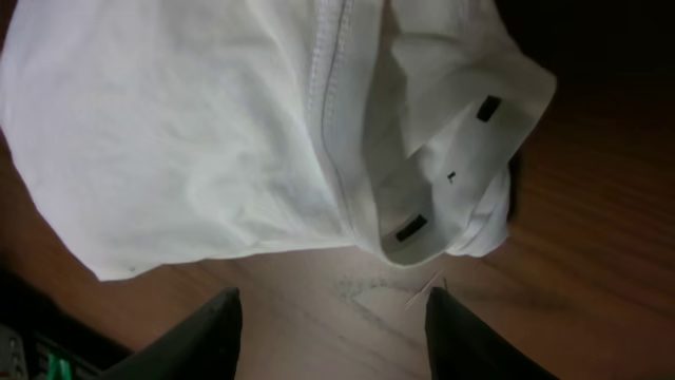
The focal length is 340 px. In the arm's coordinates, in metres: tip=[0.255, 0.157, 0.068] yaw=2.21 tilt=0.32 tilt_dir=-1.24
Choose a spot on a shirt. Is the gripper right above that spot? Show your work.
Shirt: pixel (211, 137)
Going straight down, the gripper lands at: (366, 247)
Gap right in the image ~ -0.064 m
Gap up in the image ~ 0.038 m
Image right, in the arm's axes = (cos(yaw), sin(yaw)) = (cos(2.21), sin(2.21)) = (-0.597, 0.803)
Image up, in the arm's axes = (-sin(yaw), cos(yaw)) = (-0.803, -0.597)
Move = gap right * image right + gap up * image up = -0.064 * (-0.597, 0.803) + 0.038 * (-0.803, -0.597) = (0.008, -0.074) m
Target = tip + move = (0.255, 0.157) + (0.008, -0.074) = (0.263, 0.083) m
Distance to move = sqrt(0.008**2 + (-0.074)**2) = 0.074 m
Lined up (within 0.02 m)? 0.074 >= 0.02, so no
